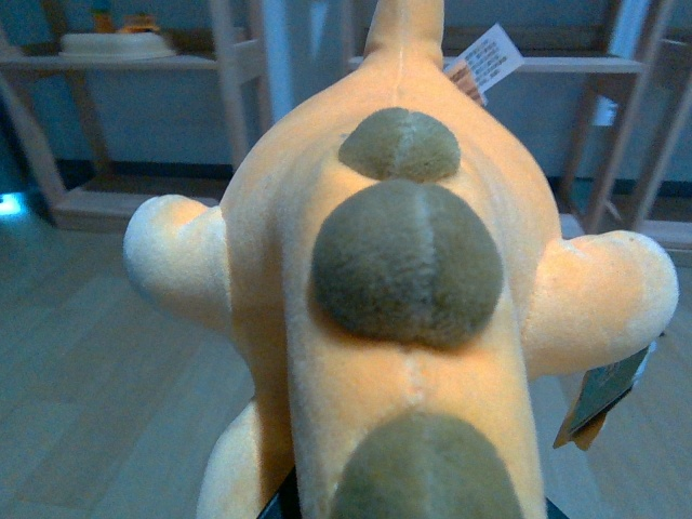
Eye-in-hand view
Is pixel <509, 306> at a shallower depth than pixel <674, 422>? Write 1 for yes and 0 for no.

1

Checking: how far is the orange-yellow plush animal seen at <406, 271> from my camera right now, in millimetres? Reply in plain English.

Approximately 52 millimeters.

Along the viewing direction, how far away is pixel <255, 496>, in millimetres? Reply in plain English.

It's 100 millimeters away.

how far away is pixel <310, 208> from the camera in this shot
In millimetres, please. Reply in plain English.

Its depth is about 69 millimeters.

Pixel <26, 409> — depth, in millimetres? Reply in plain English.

Estimated at 747 millimeters.

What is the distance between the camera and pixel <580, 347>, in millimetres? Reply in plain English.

Around 116 millimeters.

